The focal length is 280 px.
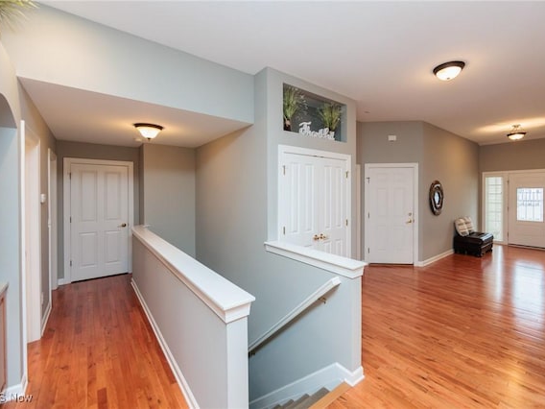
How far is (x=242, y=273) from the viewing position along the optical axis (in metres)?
3.63

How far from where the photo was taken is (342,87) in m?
3.61

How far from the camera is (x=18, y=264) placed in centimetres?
204

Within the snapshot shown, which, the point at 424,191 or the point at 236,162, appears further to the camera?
the point at 424,191

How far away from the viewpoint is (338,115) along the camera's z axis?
391 cm

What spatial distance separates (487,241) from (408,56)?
17.7 feet

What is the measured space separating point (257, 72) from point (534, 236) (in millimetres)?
7817

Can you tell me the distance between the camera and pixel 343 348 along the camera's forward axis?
2104 millimetres

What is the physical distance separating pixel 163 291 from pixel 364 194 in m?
4.09

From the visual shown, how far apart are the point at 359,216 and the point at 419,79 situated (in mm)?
2764

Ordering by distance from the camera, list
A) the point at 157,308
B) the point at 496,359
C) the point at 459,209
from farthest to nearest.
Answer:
the point at 459,209
the point at 157,308
the point at 496,359

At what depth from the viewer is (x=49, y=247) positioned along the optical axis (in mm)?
3625

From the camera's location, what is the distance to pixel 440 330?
2776 mm

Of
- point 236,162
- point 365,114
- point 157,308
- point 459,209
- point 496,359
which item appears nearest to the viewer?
point 496,359

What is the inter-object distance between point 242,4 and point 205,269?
2.02 m

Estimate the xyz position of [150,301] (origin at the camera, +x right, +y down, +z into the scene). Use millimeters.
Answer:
(-1396, 1116, 3248)

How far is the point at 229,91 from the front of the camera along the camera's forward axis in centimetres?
316

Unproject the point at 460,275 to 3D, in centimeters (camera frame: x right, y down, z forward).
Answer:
(323, 121, 461)

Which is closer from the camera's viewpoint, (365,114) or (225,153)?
(225,153)

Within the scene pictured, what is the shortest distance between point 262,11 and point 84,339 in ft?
11.3

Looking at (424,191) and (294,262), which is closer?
(294,262)

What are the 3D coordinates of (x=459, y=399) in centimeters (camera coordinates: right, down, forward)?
(127, 133, 183)

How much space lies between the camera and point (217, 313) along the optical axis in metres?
1.56
